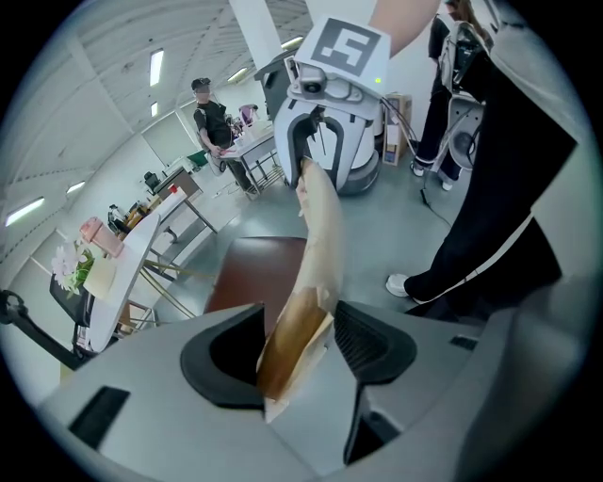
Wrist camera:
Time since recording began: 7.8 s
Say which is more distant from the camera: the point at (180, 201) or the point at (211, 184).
the point at (211, 184)

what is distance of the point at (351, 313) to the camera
approx. 70 mm

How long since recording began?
7.8 s

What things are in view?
Gripper jaws, torn paper-like object, another gripper, tables, flowers, people

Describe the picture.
In a bright white room with tables and people, two grippers hold opposite ends of a long, pale, torn object with a brown part showing.

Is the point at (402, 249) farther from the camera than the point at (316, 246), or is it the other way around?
the point at (402, 249)

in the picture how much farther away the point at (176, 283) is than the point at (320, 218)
approx. 980 mm

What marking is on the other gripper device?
It has a blocky black-and-white square marker on its white top.

